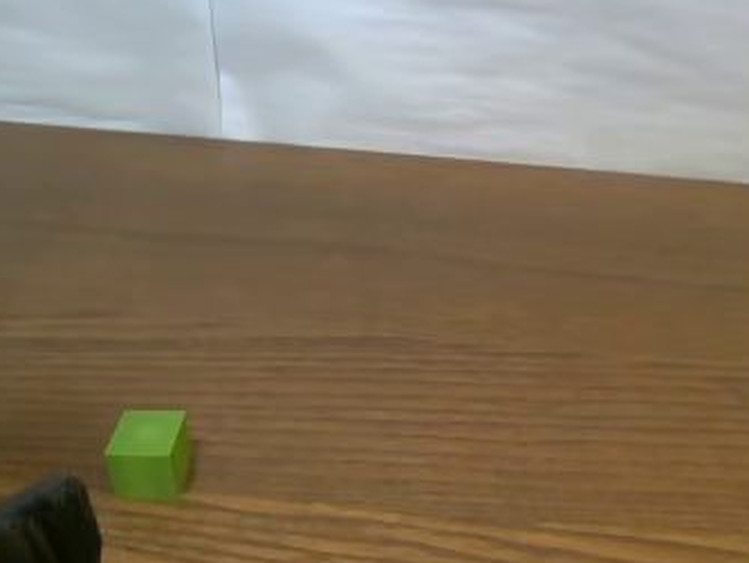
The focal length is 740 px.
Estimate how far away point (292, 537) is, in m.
0.298
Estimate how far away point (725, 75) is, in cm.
58.5
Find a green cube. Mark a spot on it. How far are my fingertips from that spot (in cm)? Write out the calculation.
Where the fingertips would meet: at (454, 520), depth ≈ 9.9 cm
Green cube: at (149, 451), depth ≈ 30.0 cm
Forward = object depth − fingertip depth = 30.0 − 9.9 = 20.1 cm
Right of the fingertips ≈ -12.4 cm
Down from the fingertips ≈ 3.4 cm
Straight-line distance = √(forward² + right² + down²) = √(20.1² + (-12.4)² + 3.4²) = 23.9 cm
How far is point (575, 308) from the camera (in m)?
0.453
